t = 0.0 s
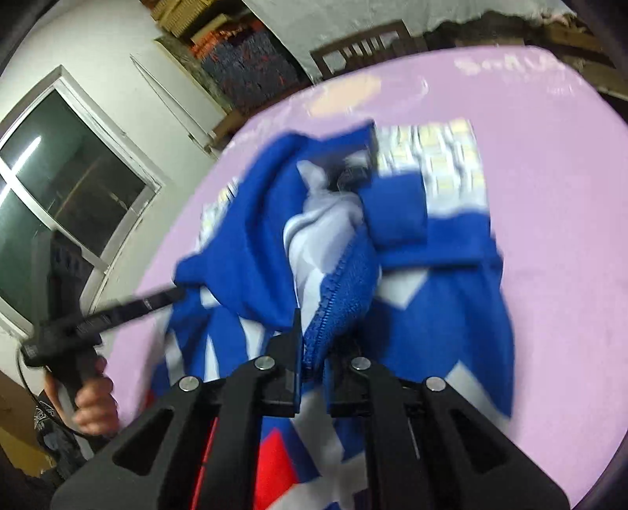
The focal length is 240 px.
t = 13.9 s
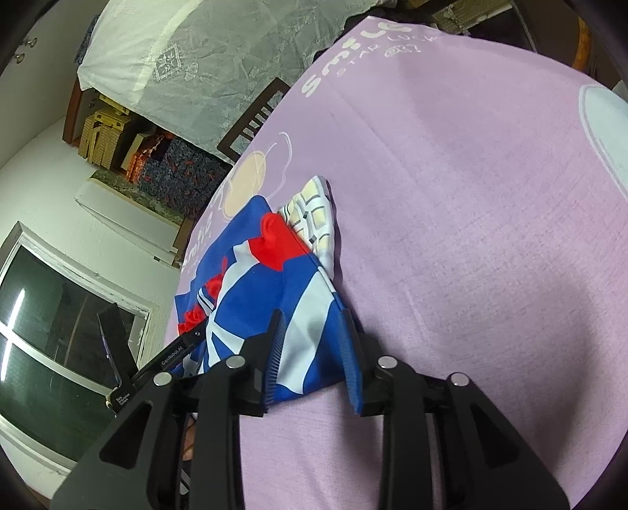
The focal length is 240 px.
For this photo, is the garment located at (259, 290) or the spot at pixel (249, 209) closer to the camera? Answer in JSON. {"estimate": "garment located at (259, 290)"}
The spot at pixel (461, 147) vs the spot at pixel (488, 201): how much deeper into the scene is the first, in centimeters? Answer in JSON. {"estimate_cm": 2.8}
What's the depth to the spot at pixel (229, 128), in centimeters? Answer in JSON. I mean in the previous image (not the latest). {"estimate_cm": 128.5}
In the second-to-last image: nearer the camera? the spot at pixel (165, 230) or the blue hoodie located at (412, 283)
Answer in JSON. {"estimate": "blue hoodie located at (412, 283)"}
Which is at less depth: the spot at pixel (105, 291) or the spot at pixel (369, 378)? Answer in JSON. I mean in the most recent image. {"estimate": "spot at pixel (369, 378)"}
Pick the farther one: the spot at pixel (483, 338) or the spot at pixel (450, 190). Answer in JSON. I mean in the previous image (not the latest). {"estimate": "spot at pixel (450, 190)"}
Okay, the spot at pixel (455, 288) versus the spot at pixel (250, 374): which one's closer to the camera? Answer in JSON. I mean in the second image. {"estimate": "spot at pixel (250, 374)"}
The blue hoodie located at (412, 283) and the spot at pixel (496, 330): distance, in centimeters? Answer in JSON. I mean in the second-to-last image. {"estimate_cm": 5.8}
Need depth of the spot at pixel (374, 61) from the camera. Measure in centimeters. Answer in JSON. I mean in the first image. {"estimate_cm": 63.9}
